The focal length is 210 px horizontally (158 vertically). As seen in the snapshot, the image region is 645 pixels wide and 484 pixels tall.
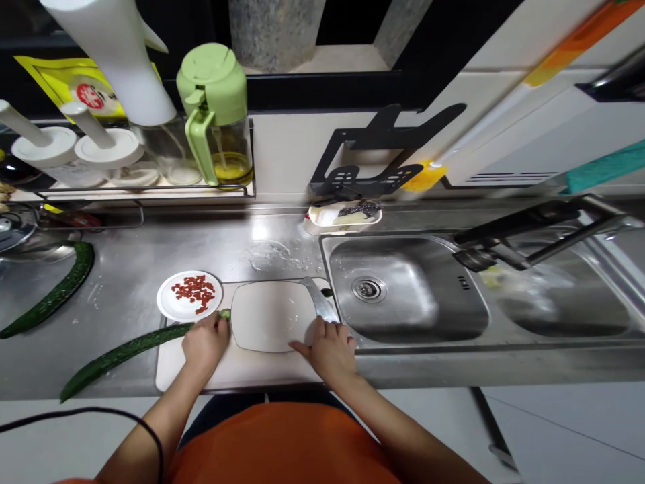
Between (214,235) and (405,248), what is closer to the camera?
(214,235)

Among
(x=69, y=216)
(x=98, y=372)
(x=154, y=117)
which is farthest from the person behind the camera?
(x=69, y=216)

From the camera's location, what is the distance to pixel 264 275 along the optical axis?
1.693 ft

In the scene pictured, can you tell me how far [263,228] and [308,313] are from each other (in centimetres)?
30.3

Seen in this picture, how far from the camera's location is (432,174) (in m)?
0.50

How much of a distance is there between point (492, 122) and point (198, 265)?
630mm

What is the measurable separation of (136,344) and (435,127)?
2.350 ft

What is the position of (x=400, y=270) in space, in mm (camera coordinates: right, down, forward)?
(243, 125, 846)

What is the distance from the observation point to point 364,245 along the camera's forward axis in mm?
762

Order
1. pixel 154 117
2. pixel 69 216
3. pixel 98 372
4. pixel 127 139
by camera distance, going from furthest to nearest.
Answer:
pixel 69 216 → pixel 98 372 → pixel 127 139 → pixel 154 117

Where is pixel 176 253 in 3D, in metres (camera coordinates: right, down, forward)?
(-0.376, 0.042, 0.478)

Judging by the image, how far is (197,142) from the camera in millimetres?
174

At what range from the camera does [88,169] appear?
0.20 m

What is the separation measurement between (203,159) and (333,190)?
28.9 cm

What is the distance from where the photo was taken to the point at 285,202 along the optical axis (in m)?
0.57

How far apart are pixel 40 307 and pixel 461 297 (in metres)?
1.05

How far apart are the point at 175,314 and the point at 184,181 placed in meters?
0.38

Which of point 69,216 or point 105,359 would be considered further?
point 69,216

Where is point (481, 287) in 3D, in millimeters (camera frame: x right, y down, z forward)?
(380, 153, 711)

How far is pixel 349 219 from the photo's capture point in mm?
581

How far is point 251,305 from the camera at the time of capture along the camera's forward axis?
0.45 meters

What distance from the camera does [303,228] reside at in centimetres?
61.3
